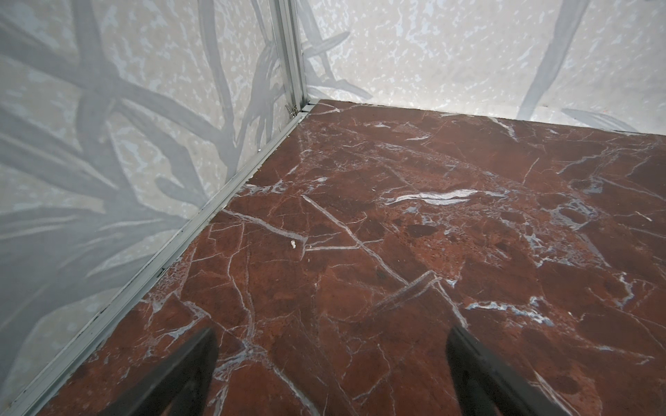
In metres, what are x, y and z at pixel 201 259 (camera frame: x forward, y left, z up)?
(0.216, 0.121, -0.046)

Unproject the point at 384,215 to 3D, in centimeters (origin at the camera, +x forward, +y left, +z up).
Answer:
(23.6, -5.3, -0.9)

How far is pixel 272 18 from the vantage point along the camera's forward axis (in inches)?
14.81

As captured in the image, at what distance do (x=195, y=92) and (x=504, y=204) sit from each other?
0.370 m

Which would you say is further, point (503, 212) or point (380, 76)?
point (380, 76)

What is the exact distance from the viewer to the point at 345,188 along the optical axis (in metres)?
0.267

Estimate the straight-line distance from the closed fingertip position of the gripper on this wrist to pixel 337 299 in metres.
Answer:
0.089

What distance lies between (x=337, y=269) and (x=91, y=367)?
0.185 m

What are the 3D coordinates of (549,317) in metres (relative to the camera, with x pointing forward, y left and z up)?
(0.164, -0.153, -0.073)

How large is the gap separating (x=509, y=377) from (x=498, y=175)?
25.4cm

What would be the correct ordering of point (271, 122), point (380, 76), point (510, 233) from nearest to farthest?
point (510, 233) < point (380, 76) < point (271, 122)

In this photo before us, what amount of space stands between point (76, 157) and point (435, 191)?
1.113 ft

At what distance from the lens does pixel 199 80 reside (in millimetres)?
292

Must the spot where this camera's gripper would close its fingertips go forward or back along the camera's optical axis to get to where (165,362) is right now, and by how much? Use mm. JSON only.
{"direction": "back", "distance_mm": 21}

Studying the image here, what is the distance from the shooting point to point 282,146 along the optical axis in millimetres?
333

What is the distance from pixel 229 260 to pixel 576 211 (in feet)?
1.083

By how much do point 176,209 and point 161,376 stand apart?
27.6cm

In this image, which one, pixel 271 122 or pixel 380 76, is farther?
pixel 271 122

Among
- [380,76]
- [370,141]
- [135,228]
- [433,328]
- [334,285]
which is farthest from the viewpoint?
[380,76]

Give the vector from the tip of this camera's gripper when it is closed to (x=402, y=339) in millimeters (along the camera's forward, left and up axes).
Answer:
(66, -49, -35)

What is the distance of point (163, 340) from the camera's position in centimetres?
17.1

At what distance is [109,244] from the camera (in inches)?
9.33

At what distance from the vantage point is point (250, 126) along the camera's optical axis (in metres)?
0.389

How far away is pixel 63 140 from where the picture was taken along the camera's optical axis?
7.64 inches

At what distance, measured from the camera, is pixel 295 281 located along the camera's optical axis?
19.5 cm

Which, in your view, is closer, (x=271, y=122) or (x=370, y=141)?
(x=370, y=141)

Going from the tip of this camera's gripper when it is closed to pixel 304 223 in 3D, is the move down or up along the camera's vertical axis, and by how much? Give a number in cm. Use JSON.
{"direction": "up", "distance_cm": 3.4}
